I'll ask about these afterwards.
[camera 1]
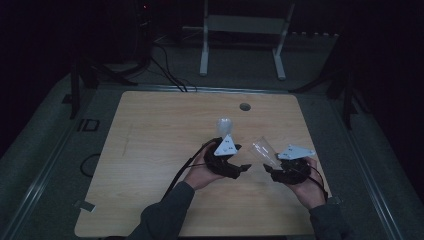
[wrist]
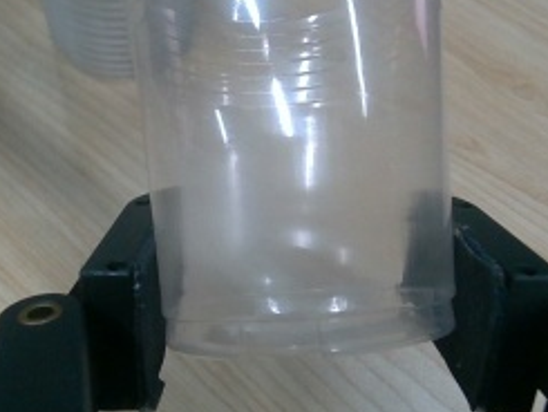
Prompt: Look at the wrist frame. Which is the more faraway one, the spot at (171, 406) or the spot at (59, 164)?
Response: spot at (59, 164)

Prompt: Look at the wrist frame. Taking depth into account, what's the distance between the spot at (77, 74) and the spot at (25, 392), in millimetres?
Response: 209

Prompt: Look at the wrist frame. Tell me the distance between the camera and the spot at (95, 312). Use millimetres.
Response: 65

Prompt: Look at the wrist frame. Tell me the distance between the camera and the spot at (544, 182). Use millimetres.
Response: 253

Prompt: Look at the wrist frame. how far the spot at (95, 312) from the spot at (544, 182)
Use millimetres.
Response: 249

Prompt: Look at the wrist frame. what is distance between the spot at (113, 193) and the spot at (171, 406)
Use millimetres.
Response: 89

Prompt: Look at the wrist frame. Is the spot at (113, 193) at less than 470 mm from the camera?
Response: Yes.

